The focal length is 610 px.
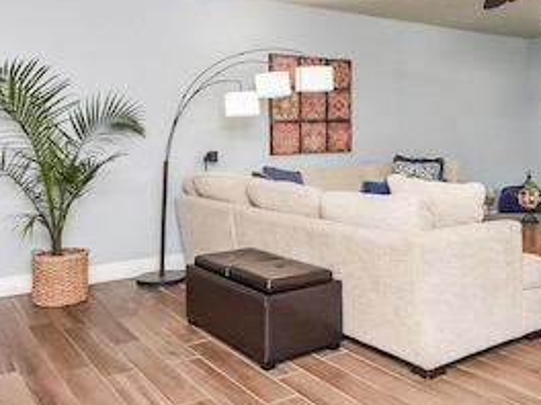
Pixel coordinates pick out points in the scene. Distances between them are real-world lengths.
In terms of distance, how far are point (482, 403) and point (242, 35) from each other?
4.12 meters

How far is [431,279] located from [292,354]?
2.78 ft

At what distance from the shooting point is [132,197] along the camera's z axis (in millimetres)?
5426

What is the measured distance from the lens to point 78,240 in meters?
5.22

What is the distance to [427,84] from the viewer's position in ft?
23.5

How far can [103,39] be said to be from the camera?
5.14 m

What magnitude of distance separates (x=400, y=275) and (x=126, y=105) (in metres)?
3.08

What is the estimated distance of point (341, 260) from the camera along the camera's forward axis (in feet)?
11.4

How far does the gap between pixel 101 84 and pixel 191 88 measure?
0.78 meters

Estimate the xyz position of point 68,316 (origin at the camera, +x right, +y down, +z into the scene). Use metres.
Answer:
(-1.29, 0.72, 4.41)

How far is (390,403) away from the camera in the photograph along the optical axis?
9.16 ft

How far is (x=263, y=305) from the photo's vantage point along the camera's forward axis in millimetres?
3228

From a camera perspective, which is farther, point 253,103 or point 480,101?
point 480,101

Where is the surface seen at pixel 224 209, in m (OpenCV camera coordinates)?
(-0.31, 0.03, 4.58)

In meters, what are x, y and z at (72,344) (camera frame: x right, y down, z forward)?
(-1.09, 0.78, 3.81)

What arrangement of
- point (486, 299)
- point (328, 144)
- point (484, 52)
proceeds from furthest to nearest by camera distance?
1. point (484, 52)
2. point (328, 144)
3. point (486, 299)

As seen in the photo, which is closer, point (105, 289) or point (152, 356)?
point (152, 356)

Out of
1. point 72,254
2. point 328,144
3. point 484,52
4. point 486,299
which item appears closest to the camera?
point 486,299

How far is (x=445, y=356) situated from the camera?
3.07m

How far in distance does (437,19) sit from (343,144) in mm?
1852

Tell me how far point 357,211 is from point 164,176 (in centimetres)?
225

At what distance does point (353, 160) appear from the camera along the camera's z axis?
6.64 m

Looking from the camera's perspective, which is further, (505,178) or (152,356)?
(505,178)
